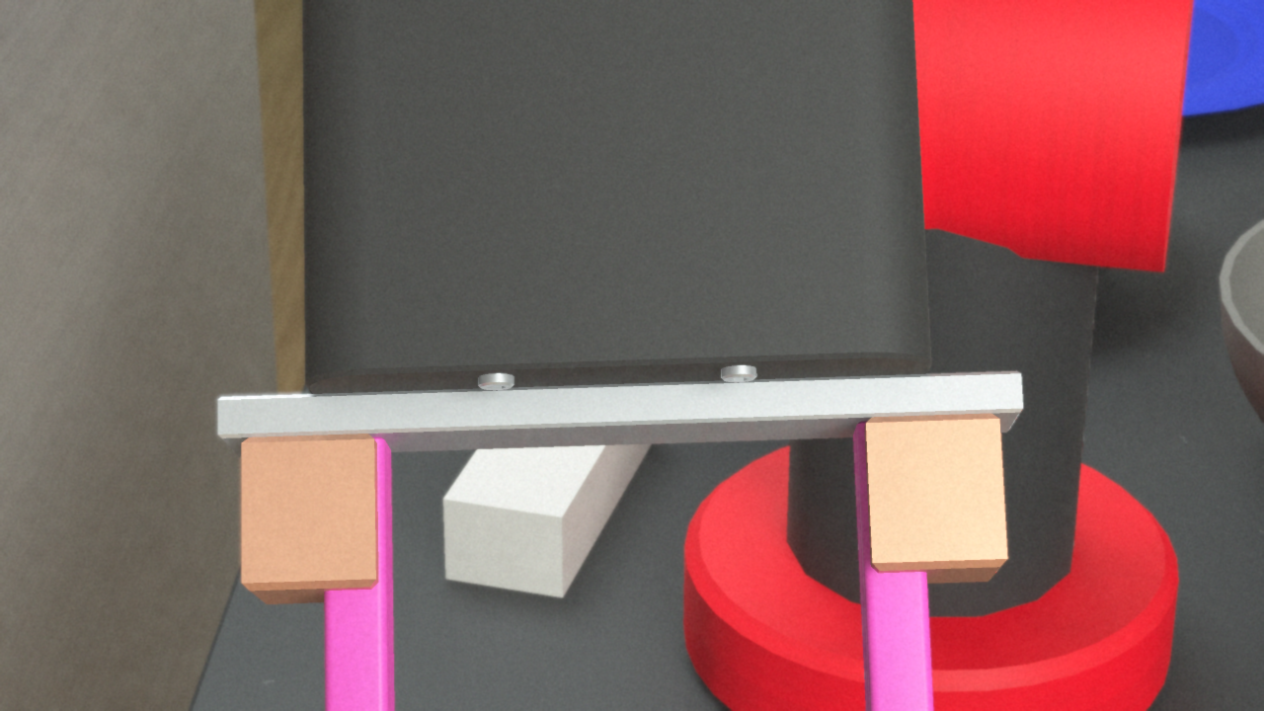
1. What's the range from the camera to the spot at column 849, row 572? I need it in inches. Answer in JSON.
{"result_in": 31.3}
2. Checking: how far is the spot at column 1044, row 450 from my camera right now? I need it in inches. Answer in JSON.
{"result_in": 30.5}
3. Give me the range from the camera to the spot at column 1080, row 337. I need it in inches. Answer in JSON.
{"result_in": 30.4}
